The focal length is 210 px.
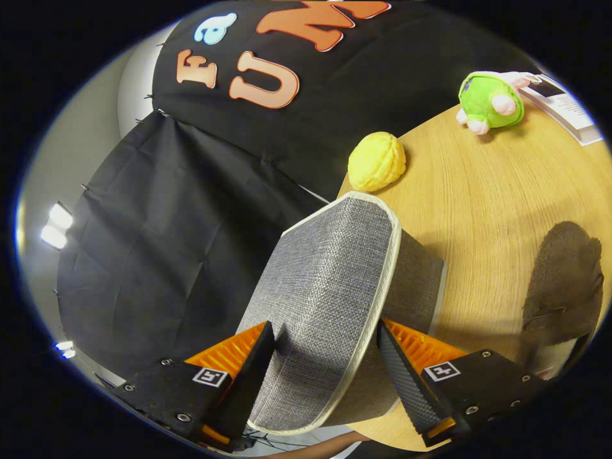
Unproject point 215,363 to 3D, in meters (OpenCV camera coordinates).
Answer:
(-0.050, 0.080, 0.081)

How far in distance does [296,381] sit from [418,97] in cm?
79.9

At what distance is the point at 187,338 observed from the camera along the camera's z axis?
0.772m

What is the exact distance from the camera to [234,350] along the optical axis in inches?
3.85

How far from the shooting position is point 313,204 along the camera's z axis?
1153 millimetres

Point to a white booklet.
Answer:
[569, 109]

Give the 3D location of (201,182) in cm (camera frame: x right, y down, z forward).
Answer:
(-53.0, -27.2, 93.6)

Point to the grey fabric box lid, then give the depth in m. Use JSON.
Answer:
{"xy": [330, 287], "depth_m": 0.132}

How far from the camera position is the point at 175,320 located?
2.548ft

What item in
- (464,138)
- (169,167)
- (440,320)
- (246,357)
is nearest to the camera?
(246,357)

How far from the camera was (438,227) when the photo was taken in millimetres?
296

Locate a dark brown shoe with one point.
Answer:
(566, 280)

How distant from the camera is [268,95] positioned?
0.701 metres

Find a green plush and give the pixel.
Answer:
[489,102]

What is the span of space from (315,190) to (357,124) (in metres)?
0.590

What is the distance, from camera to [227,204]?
0.966 meters

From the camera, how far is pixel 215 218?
0.927 m

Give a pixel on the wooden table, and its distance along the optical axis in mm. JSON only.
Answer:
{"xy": [482, 203], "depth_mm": 226}

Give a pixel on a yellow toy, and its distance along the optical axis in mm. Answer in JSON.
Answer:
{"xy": [376, 161], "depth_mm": 460}

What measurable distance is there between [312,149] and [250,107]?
38.5cm

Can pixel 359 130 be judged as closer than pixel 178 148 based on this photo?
Yes

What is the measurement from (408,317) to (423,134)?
0.526 m

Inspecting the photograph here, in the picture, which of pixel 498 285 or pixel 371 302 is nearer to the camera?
pixel 371 302
